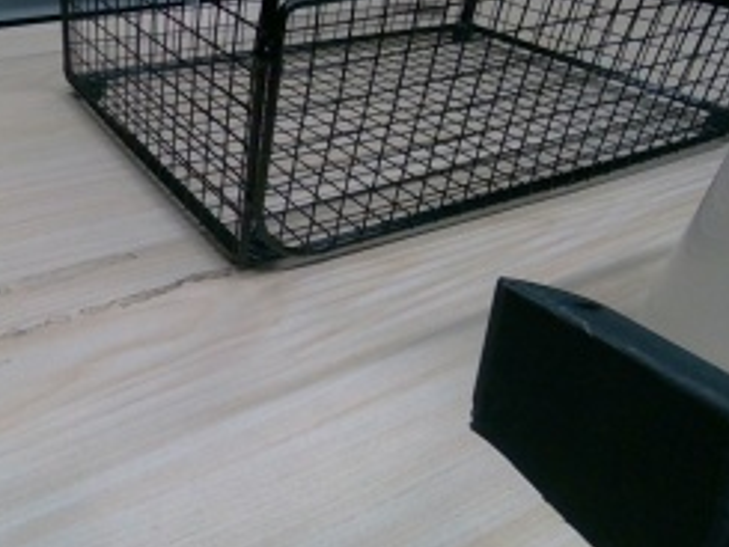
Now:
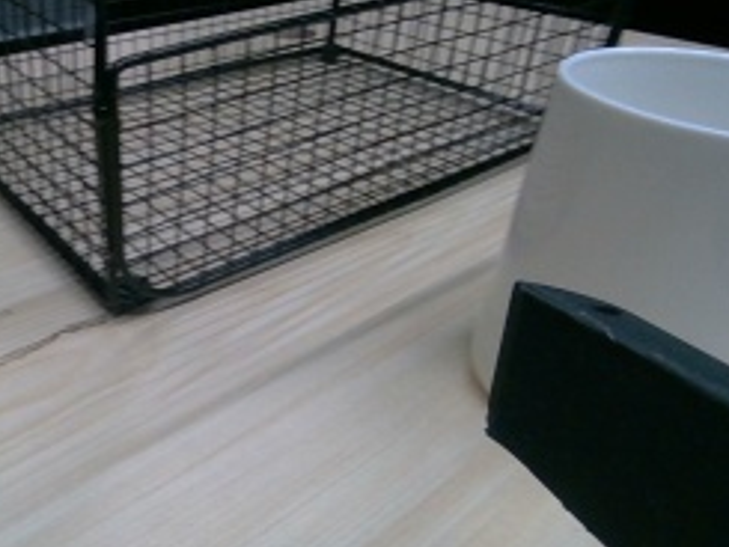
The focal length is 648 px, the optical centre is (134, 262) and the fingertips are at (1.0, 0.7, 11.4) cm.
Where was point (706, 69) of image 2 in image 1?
out of view
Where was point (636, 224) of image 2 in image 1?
out of view
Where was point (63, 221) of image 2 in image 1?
[192, 173]
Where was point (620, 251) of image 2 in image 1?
out of view
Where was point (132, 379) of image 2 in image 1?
[258, 331]
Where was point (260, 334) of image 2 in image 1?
[391, 302]
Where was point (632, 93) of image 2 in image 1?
out of view
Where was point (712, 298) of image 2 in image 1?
out of view
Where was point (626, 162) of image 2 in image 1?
out of view
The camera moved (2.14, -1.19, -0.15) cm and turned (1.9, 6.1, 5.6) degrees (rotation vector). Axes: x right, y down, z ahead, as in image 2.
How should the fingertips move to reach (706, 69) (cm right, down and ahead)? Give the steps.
In image 1: out of view, so can't triangulate
Depth ≈ 18.3 cm
Right of the camera ≈ 16.3 cm
Down from the camera ≈ -5.5 cm
Offset = (right, down, depth) - fingertips = (16.3, -5.5, 18.3) - (1.0, 0.7, 11.4) = (15.3, -6.2, 6.9) cm
Would closing now pinch that exact spot? no
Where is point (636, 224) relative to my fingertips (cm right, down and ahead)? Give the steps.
In image 1: out of view, so can't triangulate
Depth ≈ 15.0 cm
Right of the camera ≈ 11.8 cm
Down from the camera ≈ -0.9 cm
Offset = (right, down, depth) - fingertips = (11.8, -0.9, 15.0) - (1.0, 0.7, 11.4) = (10.8, -1.6, 3.6) cm
Would closing now pinch that exact spot? no
